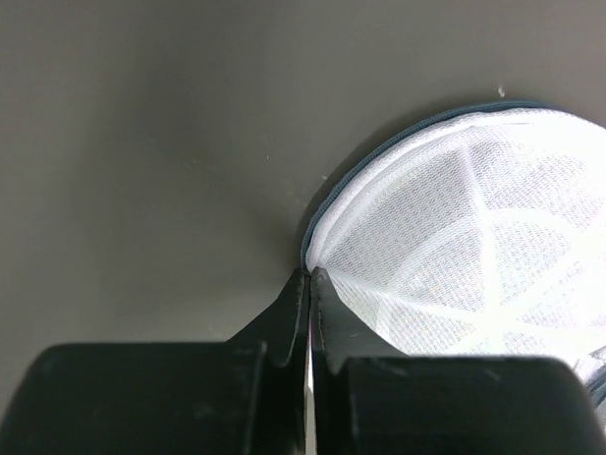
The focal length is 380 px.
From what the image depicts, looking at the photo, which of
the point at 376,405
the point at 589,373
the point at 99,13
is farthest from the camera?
the point at 589,373

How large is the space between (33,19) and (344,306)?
0.113m

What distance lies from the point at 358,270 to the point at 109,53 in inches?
4.29

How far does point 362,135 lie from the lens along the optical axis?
13.9 cm

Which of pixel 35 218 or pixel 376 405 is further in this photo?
pixel 35 218

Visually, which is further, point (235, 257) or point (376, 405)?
point (235, 257)

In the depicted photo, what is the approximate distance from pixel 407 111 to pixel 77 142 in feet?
0.362

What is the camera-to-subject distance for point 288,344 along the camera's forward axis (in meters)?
0.078

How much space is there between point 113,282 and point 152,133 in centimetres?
5.6

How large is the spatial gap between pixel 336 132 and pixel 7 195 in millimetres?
107

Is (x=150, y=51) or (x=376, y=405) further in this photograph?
(x=150, y=51)

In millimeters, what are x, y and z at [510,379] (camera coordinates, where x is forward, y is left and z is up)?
(32, -18, -13)

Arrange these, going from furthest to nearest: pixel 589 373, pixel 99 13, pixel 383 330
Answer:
pixel 589 373 → pixel 383 330 → pixel 99 13

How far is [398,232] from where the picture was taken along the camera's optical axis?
147 millimetres

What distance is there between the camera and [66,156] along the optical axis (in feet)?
0.385

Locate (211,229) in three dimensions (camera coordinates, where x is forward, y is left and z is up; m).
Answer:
(0.138, 0.033, -0.001)

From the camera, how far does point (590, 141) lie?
0.493 feet

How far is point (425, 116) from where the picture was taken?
14.2cm

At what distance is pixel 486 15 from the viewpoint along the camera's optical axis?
0.435ft

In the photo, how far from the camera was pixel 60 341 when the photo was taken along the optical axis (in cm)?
14.0

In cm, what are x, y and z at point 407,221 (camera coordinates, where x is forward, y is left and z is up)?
(14.6, -4.0, 0.2)

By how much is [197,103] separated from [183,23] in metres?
0.023

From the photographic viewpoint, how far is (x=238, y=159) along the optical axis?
0.429ft
